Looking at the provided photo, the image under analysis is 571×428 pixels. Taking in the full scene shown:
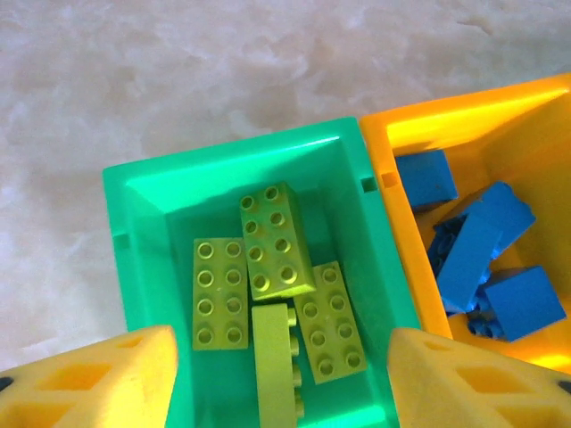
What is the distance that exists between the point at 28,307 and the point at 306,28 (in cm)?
27.1

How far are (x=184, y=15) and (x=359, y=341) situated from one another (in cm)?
26.0

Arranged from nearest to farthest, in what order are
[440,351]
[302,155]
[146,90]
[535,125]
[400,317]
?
1. [440,351]
2. [400,317]
3. [302,155]
4. [535,125]
5. [146,90]

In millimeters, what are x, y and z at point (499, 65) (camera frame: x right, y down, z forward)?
(170, -117, 269)

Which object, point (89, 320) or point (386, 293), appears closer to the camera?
point (386, 293)

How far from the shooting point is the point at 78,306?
0.707 feet

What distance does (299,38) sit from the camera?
265mm

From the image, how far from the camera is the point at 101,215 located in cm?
22.8

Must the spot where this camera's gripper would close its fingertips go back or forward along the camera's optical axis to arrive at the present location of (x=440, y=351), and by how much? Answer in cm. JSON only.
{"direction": "back", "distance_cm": 1.8}

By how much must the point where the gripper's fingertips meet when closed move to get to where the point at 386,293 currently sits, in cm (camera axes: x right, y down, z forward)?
(4.4, -0.2, 5.4)

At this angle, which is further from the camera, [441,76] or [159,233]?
[441,76]

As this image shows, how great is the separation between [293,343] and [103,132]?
0.618 feet

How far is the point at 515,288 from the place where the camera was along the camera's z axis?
0.641 ft

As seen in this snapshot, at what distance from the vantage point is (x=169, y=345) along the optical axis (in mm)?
89

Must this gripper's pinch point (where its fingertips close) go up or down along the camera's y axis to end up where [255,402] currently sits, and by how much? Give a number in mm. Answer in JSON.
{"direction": "down", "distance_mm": 76}

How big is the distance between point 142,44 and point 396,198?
0.219 m

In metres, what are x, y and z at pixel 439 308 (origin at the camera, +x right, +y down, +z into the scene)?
(0.067, 0.038, 0.146)

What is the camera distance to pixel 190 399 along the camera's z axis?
18.6 centimetres

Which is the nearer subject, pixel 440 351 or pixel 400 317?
pixel 440 351

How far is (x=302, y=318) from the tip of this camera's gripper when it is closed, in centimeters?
10.8

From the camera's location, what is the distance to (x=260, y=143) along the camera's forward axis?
160 mm

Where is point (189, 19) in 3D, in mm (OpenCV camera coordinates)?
(-68, -150, 263)

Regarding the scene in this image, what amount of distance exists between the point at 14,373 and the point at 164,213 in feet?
0.479

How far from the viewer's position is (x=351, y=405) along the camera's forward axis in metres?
0.207

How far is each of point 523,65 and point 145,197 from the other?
0.964ft

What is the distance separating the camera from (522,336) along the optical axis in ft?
0.625

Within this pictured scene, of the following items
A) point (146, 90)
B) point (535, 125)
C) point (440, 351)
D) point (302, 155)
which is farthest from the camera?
point (146, 90)
